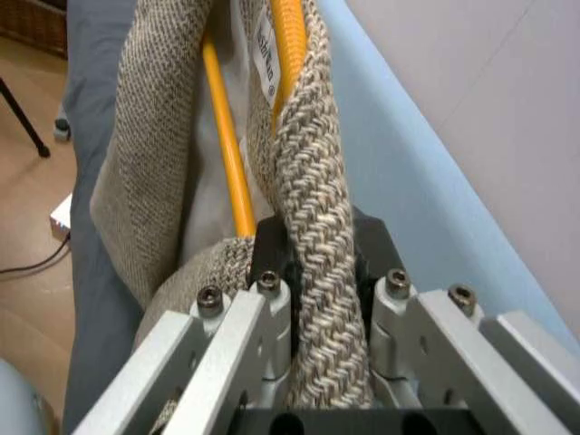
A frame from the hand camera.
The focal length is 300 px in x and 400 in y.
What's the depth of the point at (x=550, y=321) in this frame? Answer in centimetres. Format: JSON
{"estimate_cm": 50}
